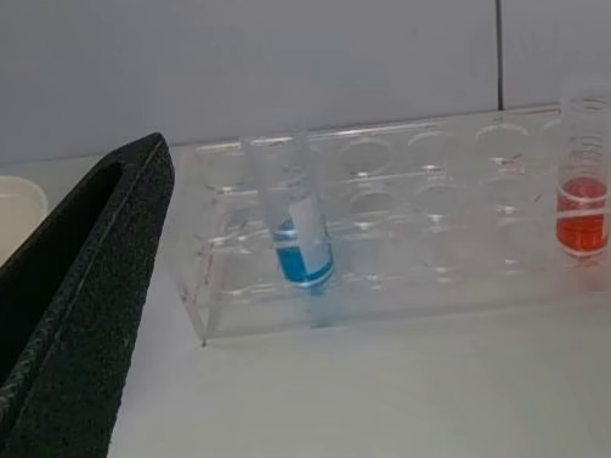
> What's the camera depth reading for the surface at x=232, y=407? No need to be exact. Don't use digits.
Four hundred seventeen millimetres
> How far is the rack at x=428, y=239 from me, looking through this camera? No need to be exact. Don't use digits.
Four hundred sixty-five millimetres
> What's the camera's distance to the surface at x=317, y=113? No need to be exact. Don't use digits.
Five hundred sixty millimetres
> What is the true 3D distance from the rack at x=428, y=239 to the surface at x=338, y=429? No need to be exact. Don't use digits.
One hundred twenty-nine millimetres
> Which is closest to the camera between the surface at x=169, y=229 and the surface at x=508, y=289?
The surface at x=508, y=289
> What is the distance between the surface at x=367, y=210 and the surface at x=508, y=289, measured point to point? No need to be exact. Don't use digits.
One hundred five millimetres
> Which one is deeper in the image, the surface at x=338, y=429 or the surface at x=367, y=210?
The surface at x=367, y=210
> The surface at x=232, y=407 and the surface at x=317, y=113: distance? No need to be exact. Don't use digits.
Two hundred twenty-nine millimetres
